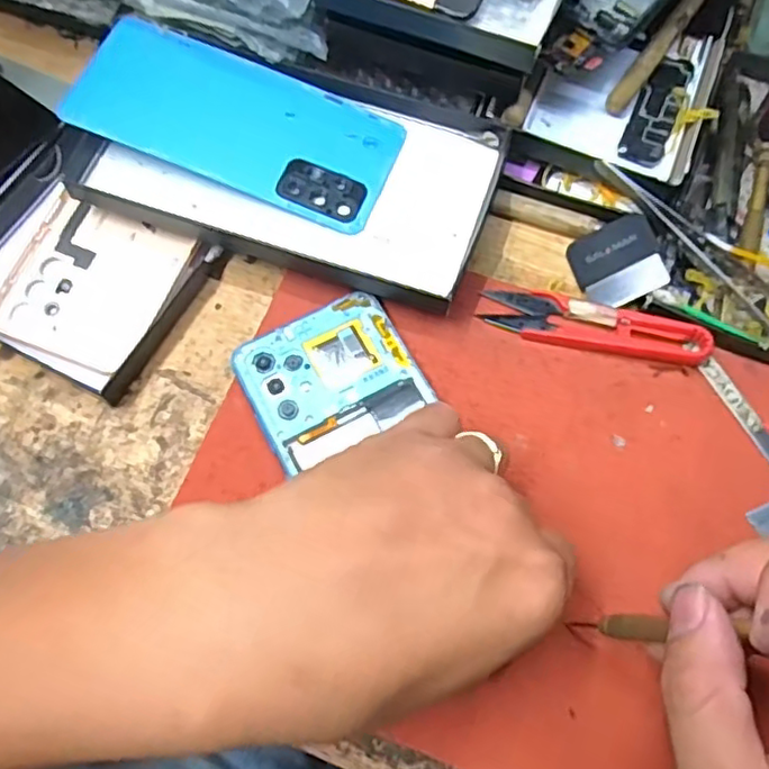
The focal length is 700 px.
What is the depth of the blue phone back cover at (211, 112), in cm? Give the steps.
Endpoints: (88, 64), (385, 183)
True size ≈ 15.4 cm
Size in pixels = √((385 − 88)² + (183 − 64)²) = 320 px
Distance from the camera = focal length × true size ÷ size in pixels = 700 × 15.4 ÷ 320 = 33.7 cm
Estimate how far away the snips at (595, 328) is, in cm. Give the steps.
Endpoints: (481, 296), (714, 342)
True size ≈ 10.7 cm
Size in pixels = √((714 − 481)² + (342 − 296)²) = 237 px
Distance from the camera = focal length × true size ÷ size in pixels = 700 × 10.7 ÷ 237 = 31.6 cm
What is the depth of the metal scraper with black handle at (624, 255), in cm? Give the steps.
Endpoints: (576, 283), (659, 244)
True size ≈ 4.3 cm
Size in pixels = √((659 − 576)² + (283 − 244)²) = 92 px
Distance from the camera = focal length × true size ÷ size in pixels = 700 × 4.3 ÷ 92 = 32.7 cm
